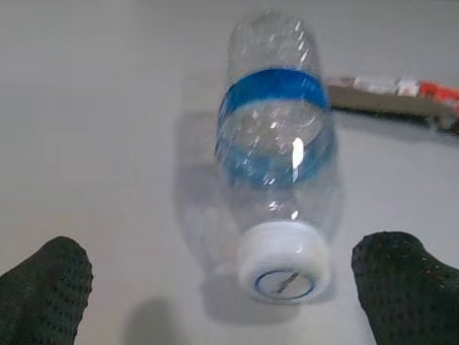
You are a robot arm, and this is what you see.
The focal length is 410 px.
Edge to edge, the white cap seen at (283, 255) spans 27 mm.
The straight-line distance between the white cap seen at (283, 255) and the bottle seen at (277, 141) is 52 mm.
In reality, the bottle seen at (277, 141) is 48 mm wide.
The depth of the white cap seen at (283, 255) is 121 mm.
